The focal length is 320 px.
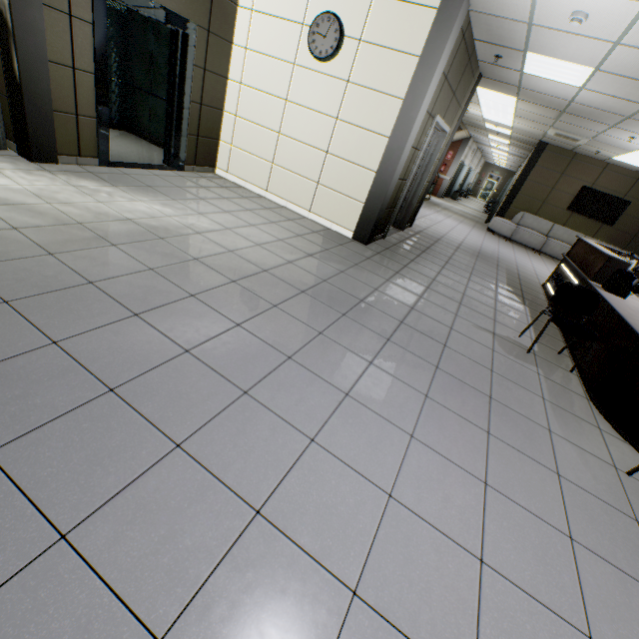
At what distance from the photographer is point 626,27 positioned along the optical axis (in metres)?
3.41

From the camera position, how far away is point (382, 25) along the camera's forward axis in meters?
4.40

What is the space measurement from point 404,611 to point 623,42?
19.3ft

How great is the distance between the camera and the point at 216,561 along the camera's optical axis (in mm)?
1230

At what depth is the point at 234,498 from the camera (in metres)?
1.44

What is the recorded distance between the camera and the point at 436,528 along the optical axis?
1.62m

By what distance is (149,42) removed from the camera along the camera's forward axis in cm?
608

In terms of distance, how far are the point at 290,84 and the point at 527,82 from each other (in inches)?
178

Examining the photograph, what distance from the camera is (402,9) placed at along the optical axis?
4.24 metres

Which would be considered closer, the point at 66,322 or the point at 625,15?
the point at 66,322

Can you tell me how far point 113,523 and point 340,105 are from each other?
5697mm

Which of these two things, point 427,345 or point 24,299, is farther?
point 427,345

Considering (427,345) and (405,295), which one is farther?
(405,295)

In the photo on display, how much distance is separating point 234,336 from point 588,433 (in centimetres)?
314

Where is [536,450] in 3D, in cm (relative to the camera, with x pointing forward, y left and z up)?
(238, -162, -98)

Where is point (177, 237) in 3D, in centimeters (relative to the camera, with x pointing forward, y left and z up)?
(349, 155, 90)

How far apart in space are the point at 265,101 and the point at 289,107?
505 millimetres

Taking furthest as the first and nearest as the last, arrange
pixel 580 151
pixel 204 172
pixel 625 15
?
pixel 580 151
pixel 204 172
pixel 625 15

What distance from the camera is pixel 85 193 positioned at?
370 cm

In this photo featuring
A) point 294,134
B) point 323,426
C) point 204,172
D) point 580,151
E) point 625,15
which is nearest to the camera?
point 323,426

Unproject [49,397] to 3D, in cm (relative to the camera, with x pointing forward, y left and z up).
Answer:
(156, 132, -38)

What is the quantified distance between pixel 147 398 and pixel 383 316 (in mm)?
2427

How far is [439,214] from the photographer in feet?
40.9
